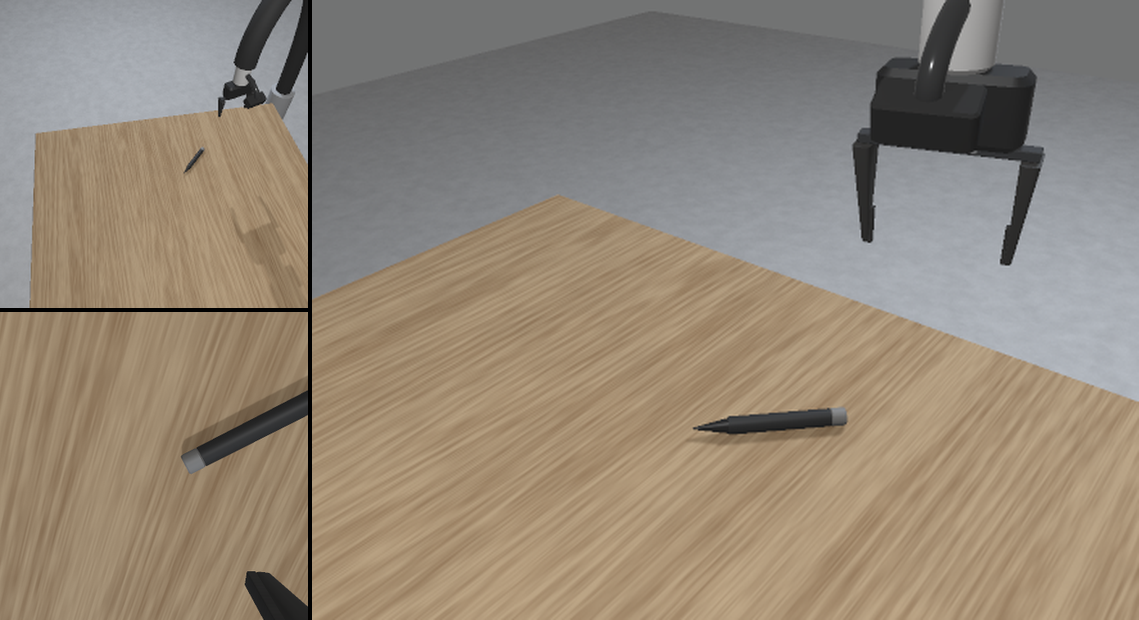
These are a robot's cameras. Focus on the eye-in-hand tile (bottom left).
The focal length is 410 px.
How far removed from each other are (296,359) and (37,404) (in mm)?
172

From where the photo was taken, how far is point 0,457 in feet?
0.917

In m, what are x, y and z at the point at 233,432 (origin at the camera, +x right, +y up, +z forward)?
(0.052, 0.022, 0.280)

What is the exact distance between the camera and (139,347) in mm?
266

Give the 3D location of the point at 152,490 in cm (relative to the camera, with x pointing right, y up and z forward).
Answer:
(-0.1, -1.8, 29.9)

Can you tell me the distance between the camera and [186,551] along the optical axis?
319mm

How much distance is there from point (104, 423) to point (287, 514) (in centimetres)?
15.1

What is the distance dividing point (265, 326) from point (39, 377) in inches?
5.84

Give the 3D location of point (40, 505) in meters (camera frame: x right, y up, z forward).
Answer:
(-0.083, -0.028, 0.294)

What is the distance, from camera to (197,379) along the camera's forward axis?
0.277 m

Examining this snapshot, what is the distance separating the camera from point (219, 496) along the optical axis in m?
0.306

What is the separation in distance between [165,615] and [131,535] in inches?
3.07

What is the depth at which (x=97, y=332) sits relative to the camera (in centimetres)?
26.0

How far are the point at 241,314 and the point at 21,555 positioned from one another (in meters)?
0.229

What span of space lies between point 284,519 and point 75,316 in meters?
0.207

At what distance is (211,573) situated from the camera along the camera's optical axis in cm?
32.7

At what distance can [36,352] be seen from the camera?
26.0cm

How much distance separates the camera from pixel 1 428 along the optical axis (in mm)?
273
